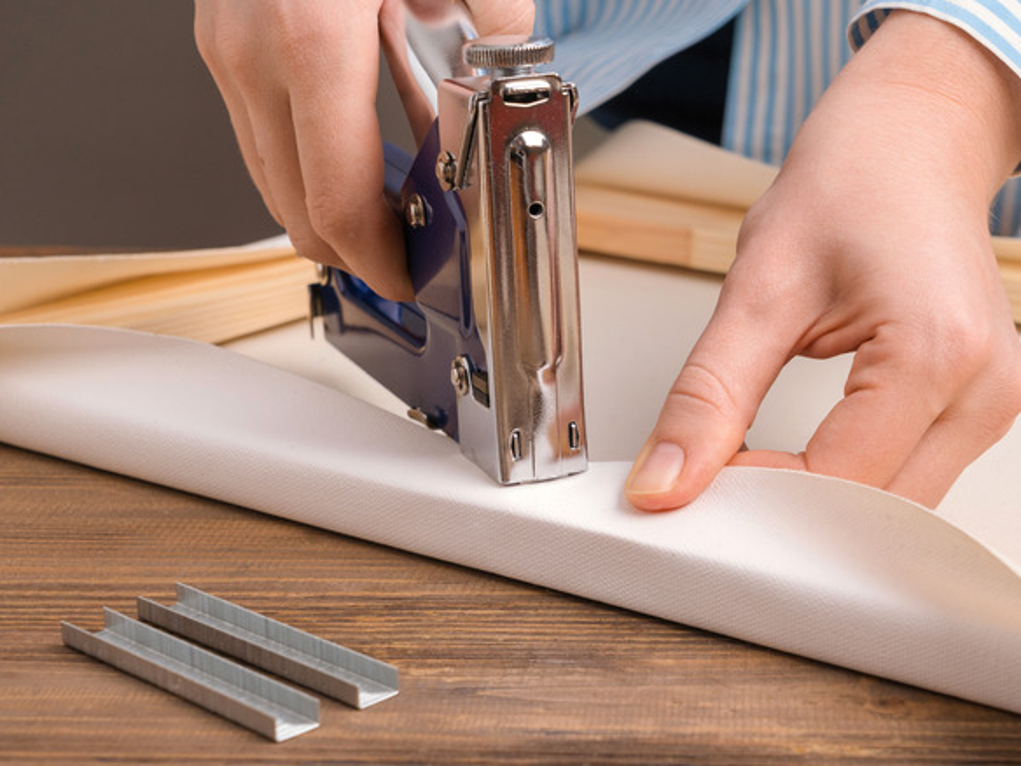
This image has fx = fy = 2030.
Q: The staple strip at column 198, row 675 or the spot at column 770, row 221, which one's closer? Format: JSON
A: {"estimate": "staple strip at column 198, row 675"}
Q: What's the length of the vector from the spot at column 562, row 537 to the spot at column 686, row 532? I need it in m. Format: JSON
A: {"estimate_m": 0.033}
Q: Estimate the camera's range to the spot at column 562, row 537. I need it in m. Format: JSON
A: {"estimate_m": 0.533}
Q: Is distance camera to the spot at column 955, row 161 smaller than 1 m? Format: JSON
A: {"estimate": true}
Q: Camera distance of the spot at column 686, row 532? I need it in m. Format: JSON
A: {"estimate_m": 0.526}
